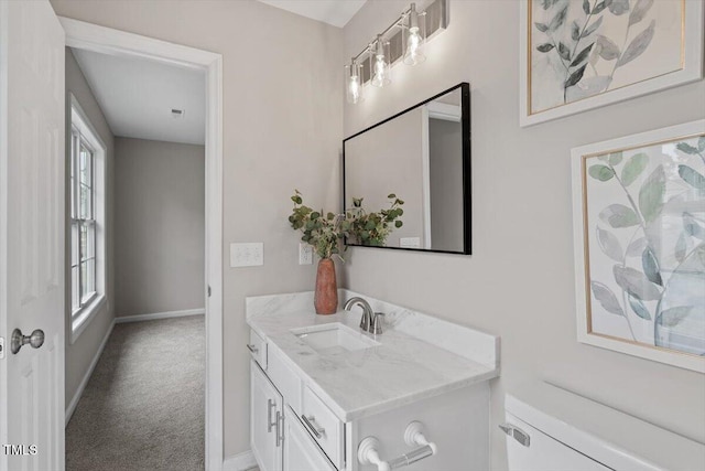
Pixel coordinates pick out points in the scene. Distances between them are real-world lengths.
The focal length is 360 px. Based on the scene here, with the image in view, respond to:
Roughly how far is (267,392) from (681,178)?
159 cm

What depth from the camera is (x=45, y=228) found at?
1.34 m

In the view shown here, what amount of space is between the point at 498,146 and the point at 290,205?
118 centimetres

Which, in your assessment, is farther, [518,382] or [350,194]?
[350,194]

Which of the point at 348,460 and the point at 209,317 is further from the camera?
the point at 209,317

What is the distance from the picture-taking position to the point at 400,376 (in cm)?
115

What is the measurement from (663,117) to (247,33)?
186 centimetres

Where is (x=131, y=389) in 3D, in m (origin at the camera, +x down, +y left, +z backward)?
(1.20, 1.71, -2.82)

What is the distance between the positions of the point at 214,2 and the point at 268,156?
2.63ft

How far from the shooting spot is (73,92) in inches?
104

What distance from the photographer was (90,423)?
237cm

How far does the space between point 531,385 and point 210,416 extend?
154cm

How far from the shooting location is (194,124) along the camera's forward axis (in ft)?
14.2

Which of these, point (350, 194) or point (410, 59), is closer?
point (410, 59)

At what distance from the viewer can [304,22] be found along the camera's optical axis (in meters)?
2.08

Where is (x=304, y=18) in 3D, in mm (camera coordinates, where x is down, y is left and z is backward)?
(-1238, 273, -2074)

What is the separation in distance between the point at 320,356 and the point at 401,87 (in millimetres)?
1237

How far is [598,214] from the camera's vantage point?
929mm

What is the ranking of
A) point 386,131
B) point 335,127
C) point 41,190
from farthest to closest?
point 335,127, point 386,131, point 41,190

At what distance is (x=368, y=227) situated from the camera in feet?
6.10

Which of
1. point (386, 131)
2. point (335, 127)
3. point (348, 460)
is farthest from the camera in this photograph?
point (335, 127)

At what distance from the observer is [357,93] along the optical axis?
1.84 m

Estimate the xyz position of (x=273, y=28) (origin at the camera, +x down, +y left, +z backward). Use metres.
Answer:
(-1.13, 0.43, -1.99)
